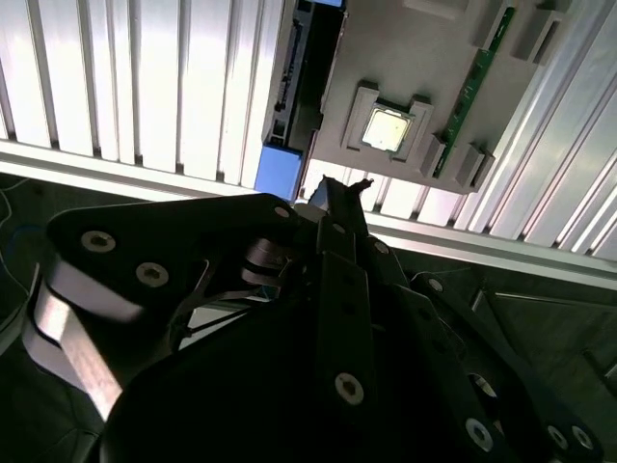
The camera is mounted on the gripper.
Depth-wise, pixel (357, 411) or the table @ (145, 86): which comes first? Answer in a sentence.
It looks like pixel (357, 411) is nearer.
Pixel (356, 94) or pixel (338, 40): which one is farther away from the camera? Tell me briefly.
Probably pixel (356, 94).
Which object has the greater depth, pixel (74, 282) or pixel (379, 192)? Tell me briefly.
Pixel (379, 192), I'd say.
